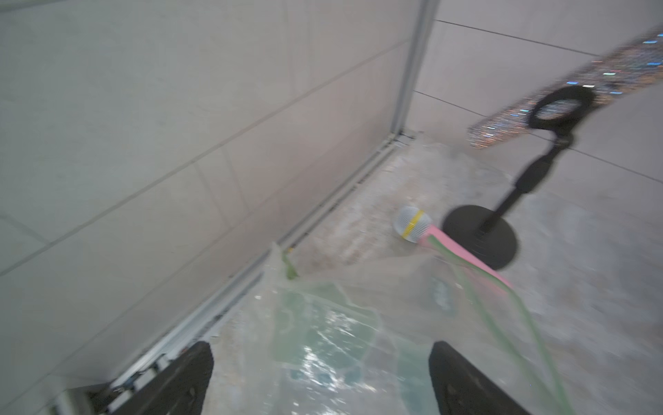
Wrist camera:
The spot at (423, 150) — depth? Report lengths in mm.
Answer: Roughly 496 millimeters.
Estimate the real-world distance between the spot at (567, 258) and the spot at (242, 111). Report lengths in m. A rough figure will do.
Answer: Roughly 0.50 meters.
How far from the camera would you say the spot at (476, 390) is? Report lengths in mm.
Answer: Roughly 66 millimeters.
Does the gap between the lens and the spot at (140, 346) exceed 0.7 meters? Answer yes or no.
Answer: No.
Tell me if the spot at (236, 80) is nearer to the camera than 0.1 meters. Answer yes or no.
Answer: No.
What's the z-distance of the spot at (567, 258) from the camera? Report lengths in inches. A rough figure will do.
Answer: Roughly 14 inches.
